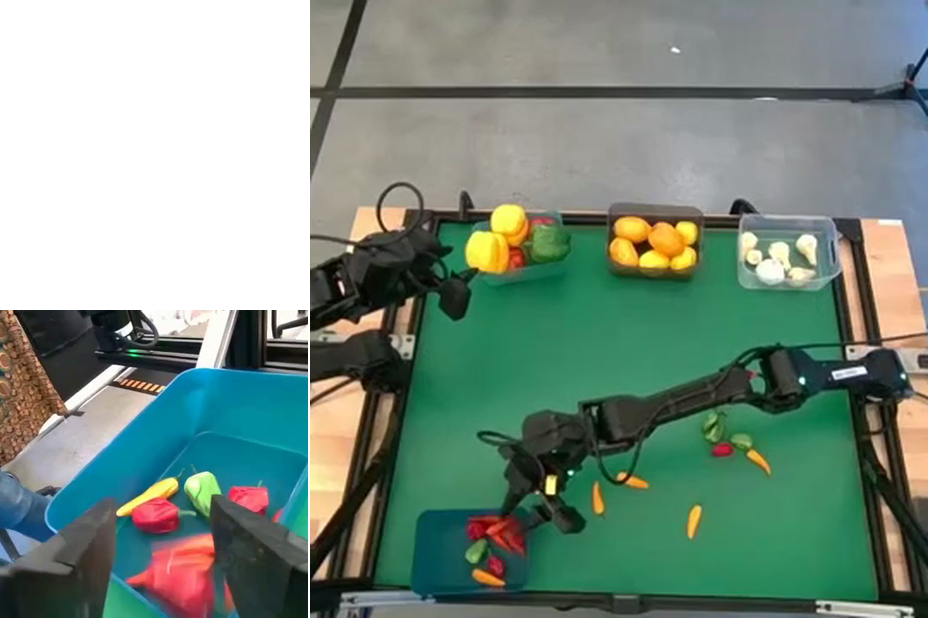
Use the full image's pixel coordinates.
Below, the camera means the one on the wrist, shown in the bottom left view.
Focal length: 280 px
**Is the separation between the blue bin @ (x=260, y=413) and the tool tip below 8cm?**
no

